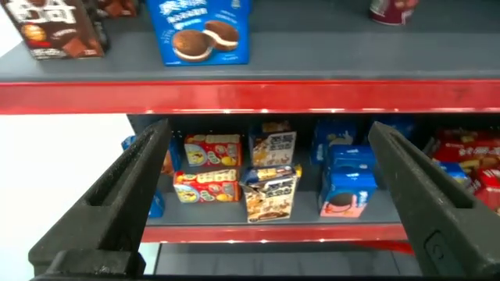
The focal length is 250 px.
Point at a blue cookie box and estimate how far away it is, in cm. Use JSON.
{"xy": [228, 11], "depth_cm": 27.1}
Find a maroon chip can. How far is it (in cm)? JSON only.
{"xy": [387, 16], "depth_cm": 38.2}
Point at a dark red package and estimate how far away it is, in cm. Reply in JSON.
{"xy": [483, 187], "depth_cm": 57.3}
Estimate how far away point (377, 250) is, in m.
0.87
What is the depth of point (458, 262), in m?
0.07
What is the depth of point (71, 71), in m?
0.30
